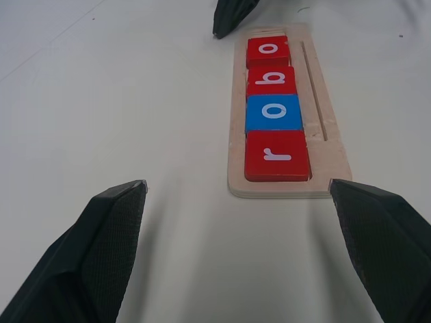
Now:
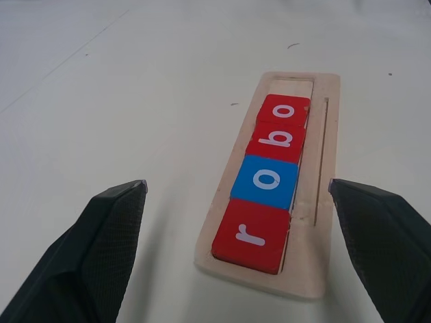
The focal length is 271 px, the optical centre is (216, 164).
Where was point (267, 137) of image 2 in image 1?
[262, 79]
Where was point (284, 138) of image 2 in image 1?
[278, 77]
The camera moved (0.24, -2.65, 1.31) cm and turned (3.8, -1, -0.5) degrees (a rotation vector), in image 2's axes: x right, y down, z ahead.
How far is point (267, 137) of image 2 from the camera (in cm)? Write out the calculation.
Match in image 1: (262, 79)
Lens distortion: small
Corrected for the turn = (262, 79) rotated by (-3.8, 1, 0.5) degrees = (267, 99)
Shift in y = 99 - 137 = -38 px
Pixels from centre = 99 - 164 = -65 px
Depth = (focal length * move down - pixels from centre * move ahead) / shift = (271 * (-2.65) - (-65) * 1.31) / (-38) = (-718.15 - (-85.15)) / (-38) = -633 / (-38) = 16.7 cm
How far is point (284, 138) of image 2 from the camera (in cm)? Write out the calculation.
Match in image 1: (278, 77)
Lens distortion: small
Corrected for the turn = (278, 77) rotated by (-3.8, 1, 0.5) degrees = (282, 97)
Shift in y = 97 - 138 = -41 px
Pixels from centre = 97 - 164 = -67 px
Depth = (focal length * move down - pixels from centre * move ahead) / shift = (271 * (-2.65) - (-67) * 1.31) / (-41) = (-718.15 - (-87.77)) / (-41) = -630.38 / (-41) = 15.4 cm
